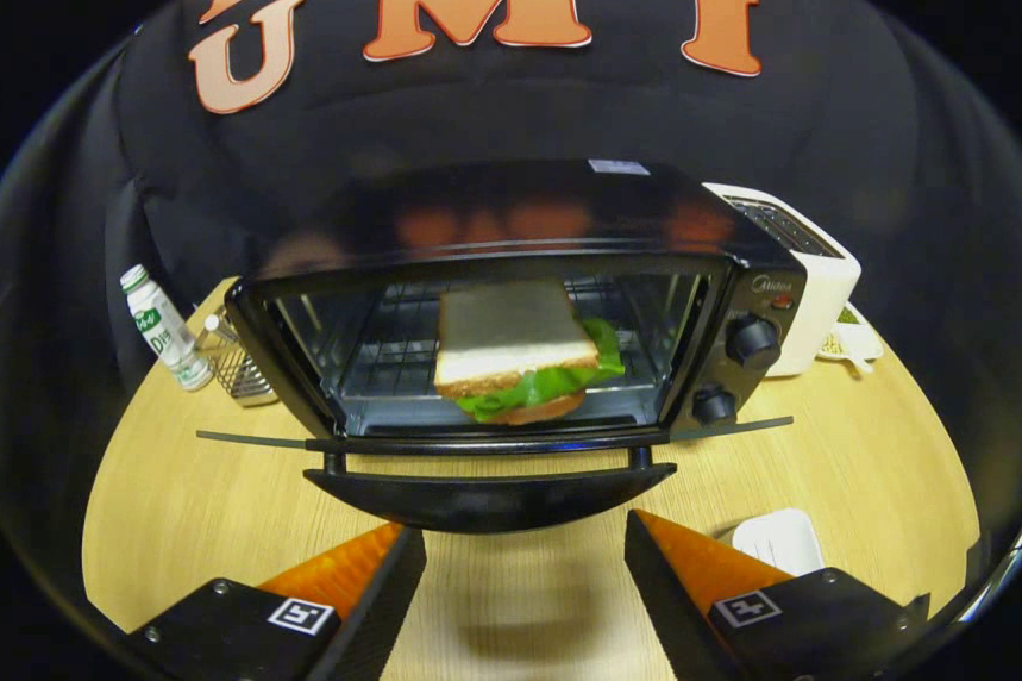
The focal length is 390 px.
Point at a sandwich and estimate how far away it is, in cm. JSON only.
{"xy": [525, 356], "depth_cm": 22.6}
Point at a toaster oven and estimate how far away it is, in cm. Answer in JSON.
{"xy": [615, 227], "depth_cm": 18.3}
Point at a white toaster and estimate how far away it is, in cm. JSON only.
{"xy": [832, 267], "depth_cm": 23.4}
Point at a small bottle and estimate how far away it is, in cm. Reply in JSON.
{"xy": [187, 370], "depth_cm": 34.4}
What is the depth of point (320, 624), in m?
0.061
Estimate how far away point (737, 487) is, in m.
0.268
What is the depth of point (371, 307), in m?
0.327
